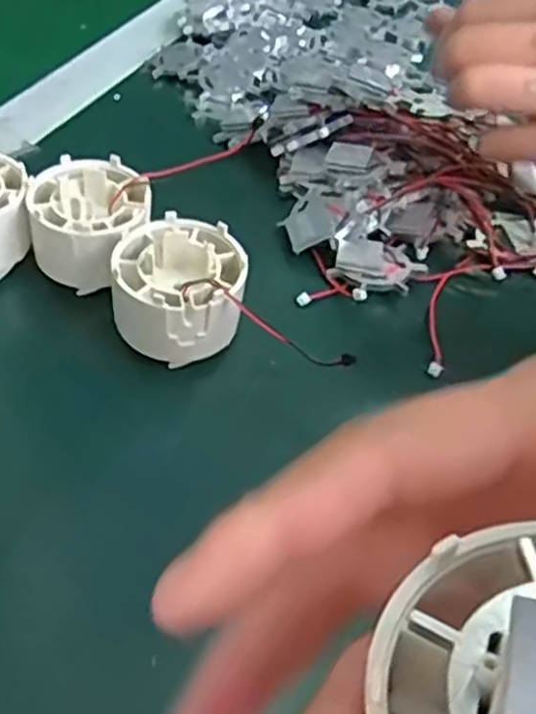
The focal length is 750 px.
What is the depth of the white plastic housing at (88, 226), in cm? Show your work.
Edge pixels: (86, 159), (86, 295)
Actual size: about 6.0 cm
Size in pixels = 295 - 159 = 136 px
Distance from the camera = focal length * actual size / size in pixels = 750 * 6.0 / 136 = 33.1 cm
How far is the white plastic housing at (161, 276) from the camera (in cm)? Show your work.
Edge pixels: (173, 211), (173, 369)
Actual size: about 6.3 cm
Size in pixels = 369 - 211 = 158 px
Distance from the camera = focal length * actual size / size in pixels = 750 * 6.3 / 158 = 29.9 cm
